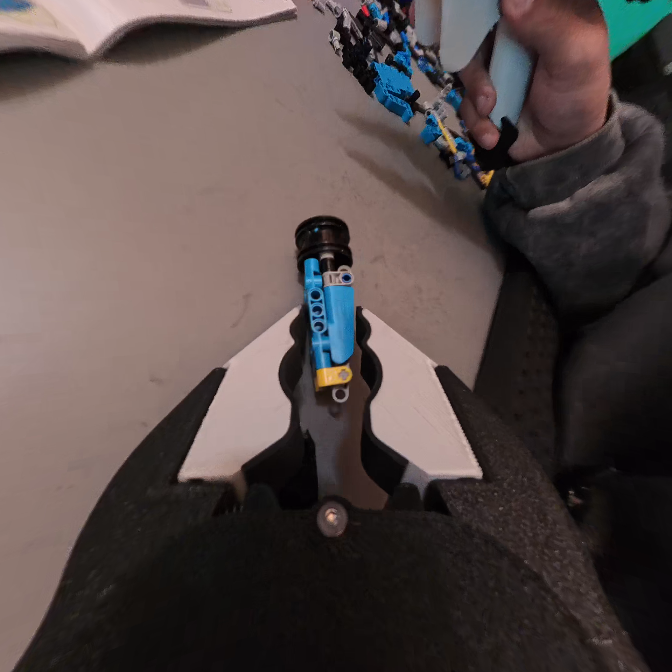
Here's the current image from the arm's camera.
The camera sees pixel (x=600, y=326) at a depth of 288 mm.
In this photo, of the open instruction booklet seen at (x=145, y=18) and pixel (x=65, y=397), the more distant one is the open instruction booklet seen at (x=145, y=18).
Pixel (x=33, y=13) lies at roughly 112 mm from the camera.
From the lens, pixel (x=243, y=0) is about 192 mm away.
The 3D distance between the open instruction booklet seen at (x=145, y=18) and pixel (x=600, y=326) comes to 417 mm.
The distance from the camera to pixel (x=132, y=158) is 129 mm.
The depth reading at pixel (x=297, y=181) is 182 mm.
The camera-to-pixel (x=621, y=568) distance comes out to 190 mm.
